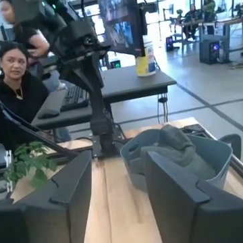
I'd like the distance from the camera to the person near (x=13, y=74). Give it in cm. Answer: In camera coordinates, the person near (x=13, y=74) has a depth of 133.6cm.
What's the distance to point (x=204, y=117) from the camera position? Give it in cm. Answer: Point (x=204, y=117) sits 281.9cm from the camera.
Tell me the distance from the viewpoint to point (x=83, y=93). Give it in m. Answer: Point (x=83, y=93) has a depth from the camera of 1.311m.
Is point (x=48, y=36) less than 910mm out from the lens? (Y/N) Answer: Y.
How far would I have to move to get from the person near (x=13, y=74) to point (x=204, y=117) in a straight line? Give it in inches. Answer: Point (x=204, y=117) lies at a distance from the person near (x=13, y=74) of about 89.4in.
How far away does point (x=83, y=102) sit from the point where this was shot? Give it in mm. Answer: The distance between the lens and point (x=83, y=102) is 1198mm.
